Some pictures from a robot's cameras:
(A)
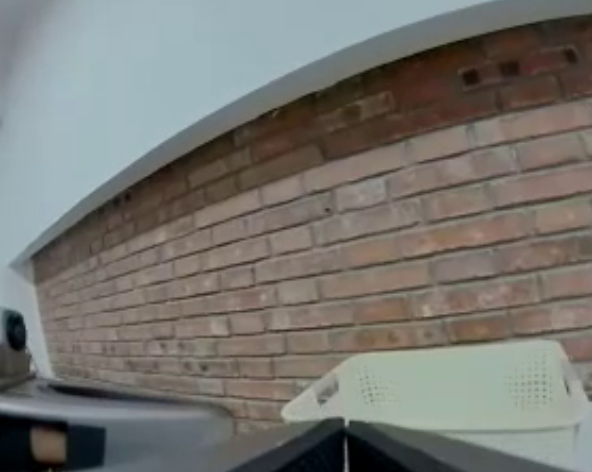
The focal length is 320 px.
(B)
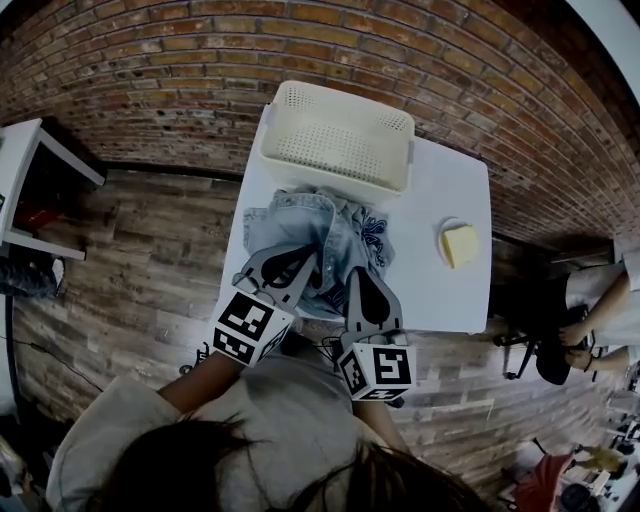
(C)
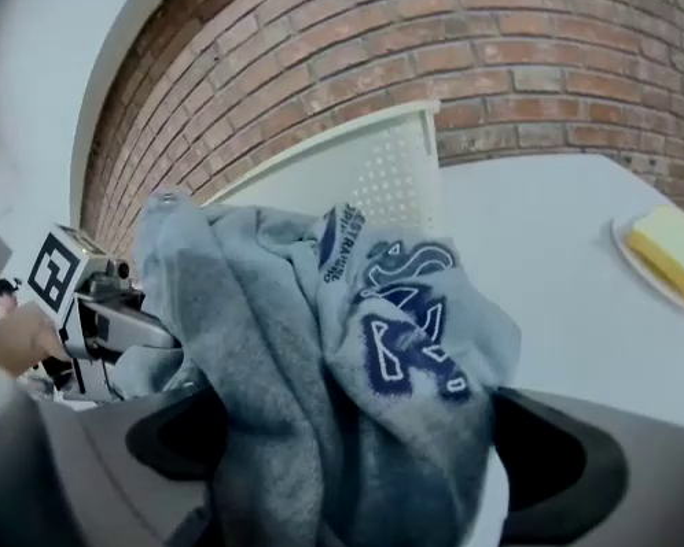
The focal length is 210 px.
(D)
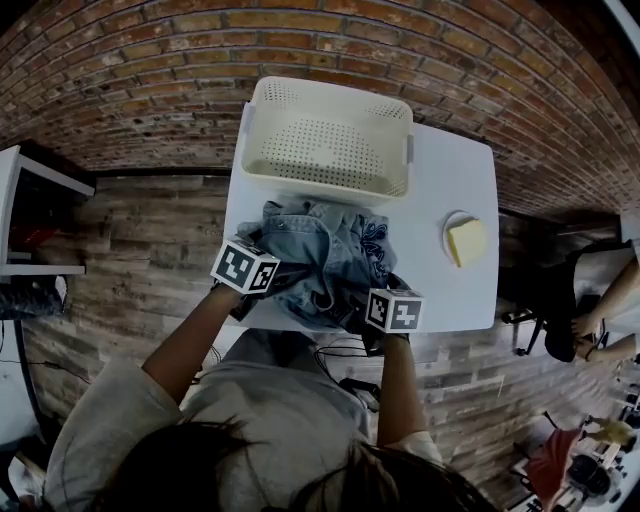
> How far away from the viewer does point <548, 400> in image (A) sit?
36.0cm
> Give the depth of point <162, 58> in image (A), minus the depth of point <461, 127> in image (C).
38.4cm
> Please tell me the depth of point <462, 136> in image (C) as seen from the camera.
34.3cm
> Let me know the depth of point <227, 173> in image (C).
54.1cm
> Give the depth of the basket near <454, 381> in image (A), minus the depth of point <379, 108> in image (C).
10.9cm
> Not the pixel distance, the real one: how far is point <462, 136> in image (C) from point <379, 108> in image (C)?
17.4cm
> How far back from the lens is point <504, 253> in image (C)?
22.6cm
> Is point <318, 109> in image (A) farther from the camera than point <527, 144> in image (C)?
yep
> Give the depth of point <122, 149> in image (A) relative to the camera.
81.5cm
